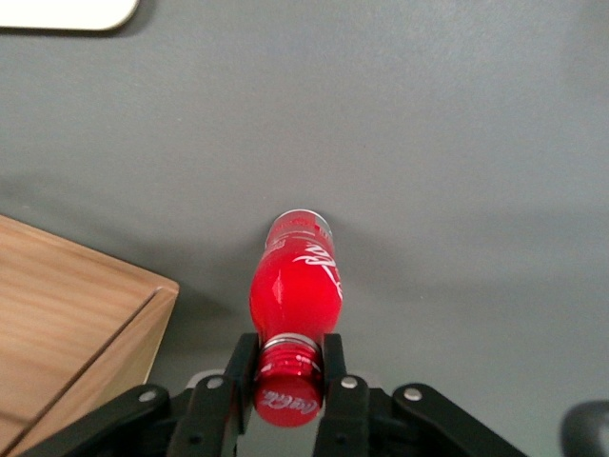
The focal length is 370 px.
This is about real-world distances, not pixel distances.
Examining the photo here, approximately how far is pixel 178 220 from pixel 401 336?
231mm

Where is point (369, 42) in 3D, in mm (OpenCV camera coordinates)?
(46, -141, 275)

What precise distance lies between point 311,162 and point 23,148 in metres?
0.231

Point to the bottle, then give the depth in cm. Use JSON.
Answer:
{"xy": [295, 287], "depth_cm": 18.2}

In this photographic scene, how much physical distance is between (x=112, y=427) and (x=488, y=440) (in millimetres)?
89

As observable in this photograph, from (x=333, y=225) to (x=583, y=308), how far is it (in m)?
0.256

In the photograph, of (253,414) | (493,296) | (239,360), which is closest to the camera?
(239,360)

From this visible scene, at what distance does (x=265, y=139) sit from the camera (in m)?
0.293

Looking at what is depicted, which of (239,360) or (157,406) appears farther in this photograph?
(239,360)

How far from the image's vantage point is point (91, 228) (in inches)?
12.23

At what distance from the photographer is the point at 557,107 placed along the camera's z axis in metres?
0.292

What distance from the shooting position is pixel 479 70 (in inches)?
11.13

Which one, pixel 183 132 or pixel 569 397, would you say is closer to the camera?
pixel 183 132

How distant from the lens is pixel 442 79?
0.284 m

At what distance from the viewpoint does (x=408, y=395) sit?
10.1 cm

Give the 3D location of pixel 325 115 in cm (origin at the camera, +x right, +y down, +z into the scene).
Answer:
(1.3, -8.9, 29.0)

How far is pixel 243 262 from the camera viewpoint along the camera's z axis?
32.3 centimetres

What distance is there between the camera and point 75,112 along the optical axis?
0.284 m
